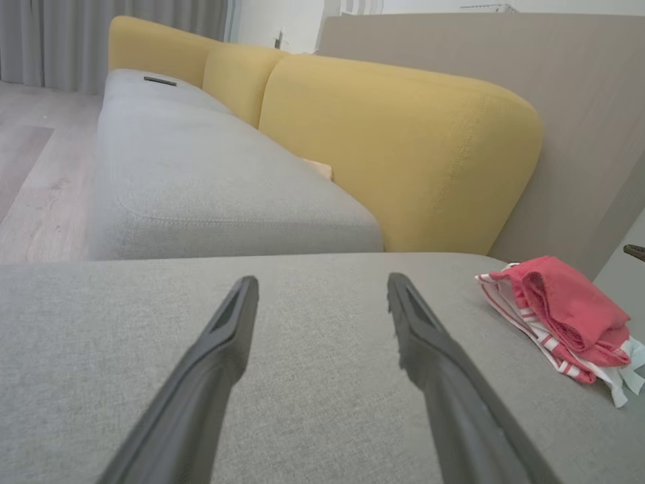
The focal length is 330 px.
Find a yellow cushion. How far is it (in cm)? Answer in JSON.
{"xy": [426, 136], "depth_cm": 72.1}
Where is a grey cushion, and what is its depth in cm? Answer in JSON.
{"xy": [38, 348], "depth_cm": 20.2}
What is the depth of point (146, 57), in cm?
227.3
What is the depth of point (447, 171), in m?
0.692
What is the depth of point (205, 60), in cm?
236.3
